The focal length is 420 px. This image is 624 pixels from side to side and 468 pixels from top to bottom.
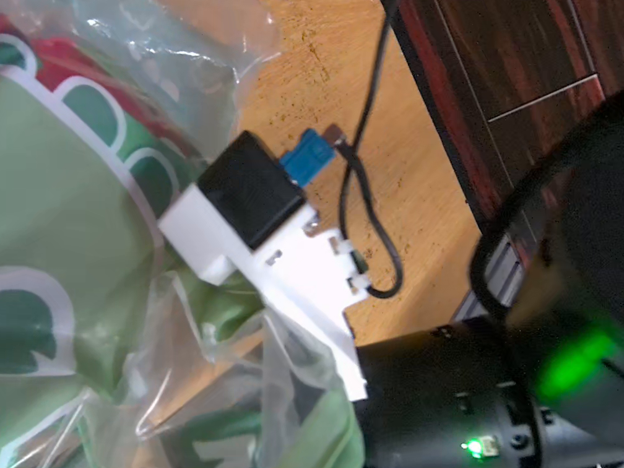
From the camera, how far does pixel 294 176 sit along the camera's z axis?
5.88 inches

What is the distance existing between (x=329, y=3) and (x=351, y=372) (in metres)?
0.398

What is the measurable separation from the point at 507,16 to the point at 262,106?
30.7 centimetres

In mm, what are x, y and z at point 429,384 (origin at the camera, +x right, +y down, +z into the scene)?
(40, 49, 148)

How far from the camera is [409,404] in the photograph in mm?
145

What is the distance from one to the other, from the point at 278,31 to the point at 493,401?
0.339 meters

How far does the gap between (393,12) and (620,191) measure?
19.89 inches

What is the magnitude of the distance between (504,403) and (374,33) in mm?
436

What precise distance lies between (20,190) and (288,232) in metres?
0.087

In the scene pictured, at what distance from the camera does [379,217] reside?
43.8 cm

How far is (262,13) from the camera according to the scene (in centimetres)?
37.2

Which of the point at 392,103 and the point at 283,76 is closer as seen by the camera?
the point at 283,76

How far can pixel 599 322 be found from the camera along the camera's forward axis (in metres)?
0.094

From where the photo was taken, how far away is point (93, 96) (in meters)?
0.145

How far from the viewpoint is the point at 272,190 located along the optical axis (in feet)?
0.464

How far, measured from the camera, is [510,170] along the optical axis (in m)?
0.569

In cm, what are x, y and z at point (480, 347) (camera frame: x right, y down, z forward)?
(5.8, 3.8, 15.4)

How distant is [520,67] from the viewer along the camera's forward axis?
0.510 meters

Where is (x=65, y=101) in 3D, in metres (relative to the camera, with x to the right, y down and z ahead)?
(-0.085, -0.042, 0.137)
